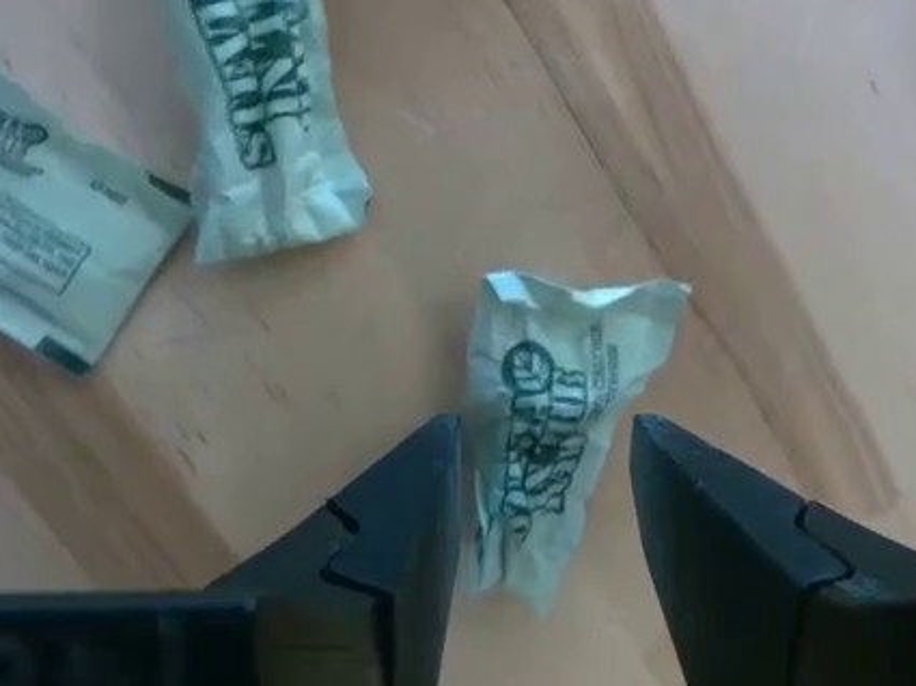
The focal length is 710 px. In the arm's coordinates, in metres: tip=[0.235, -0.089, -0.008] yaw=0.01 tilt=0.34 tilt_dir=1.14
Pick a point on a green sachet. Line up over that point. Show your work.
Green sachet: at (559, 449)
Where the gripper would land: (565, 453)
Offset right in the picture ≈ -0.001 m
Offset up in the picture ≈ 0.001 m
Picture right, in the arm's axes = (cos(yaw), sin(yaw)) = (cos(0.01), sin(0.01)) = (1.000, 0.010)
Picture up, in the arm's axes = (-sin(yaw), cos(yaw)) = (-0.010, 1.000)
Move = offset right * picture right + offset up * picture up = -0.001 * (1.000, 0.010) + 0.001 * (-0.010, 1.000) = (-0.001, 0.001) m
Target = tip + move = (0.235, -0.089) + (-0.001, 0.001) = (0.234, -0.088) m
Length of the move = sqrt((-0.001)^2 + 0.001^2) = 0.001 m
Lined up already (within 0.02 m)? 0.001 < 0.02, so yes
